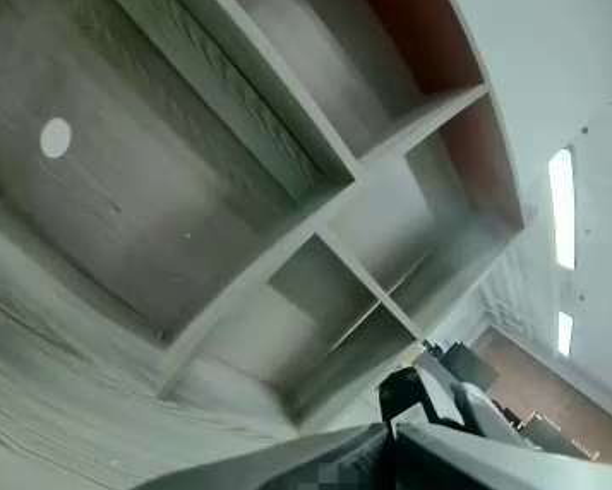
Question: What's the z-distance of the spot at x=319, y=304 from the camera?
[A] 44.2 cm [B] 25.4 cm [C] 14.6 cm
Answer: [A]

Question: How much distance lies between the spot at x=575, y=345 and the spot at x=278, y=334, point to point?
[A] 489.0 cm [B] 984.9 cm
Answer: [A]

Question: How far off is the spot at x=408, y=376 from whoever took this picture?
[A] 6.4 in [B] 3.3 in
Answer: [A]

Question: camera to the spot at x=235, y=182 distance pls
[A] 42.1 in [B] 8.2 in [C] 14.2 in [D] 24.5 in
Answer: [C]

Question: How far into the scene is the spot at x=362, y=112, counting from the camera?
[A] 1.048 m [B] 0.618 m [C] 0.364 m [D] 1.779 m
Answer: [C]

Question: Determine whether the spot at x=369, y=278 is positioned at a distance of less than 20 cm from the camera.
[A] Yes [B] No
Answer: [B]

